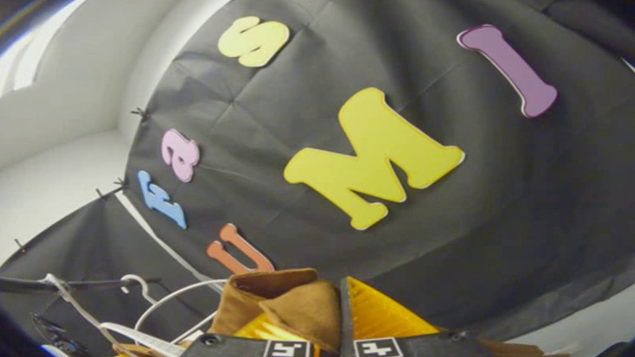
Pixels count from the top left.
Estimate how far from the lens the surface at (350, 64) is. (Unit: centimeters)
It's roughly 57 centimeters from the lens.
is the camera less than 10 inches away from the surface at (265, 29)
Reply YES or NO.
NO
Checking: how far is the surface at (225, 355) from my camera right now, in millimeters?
Somewhere near 62 millimeters.
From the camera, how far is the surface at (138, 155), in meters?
It's roughly 1.27 meters from the lens.
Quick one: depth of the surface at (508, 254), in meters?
I'd estimate 0.57 meters.
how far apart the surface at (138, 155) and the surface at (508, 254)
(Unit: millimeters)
Close to 1785 millimeters.
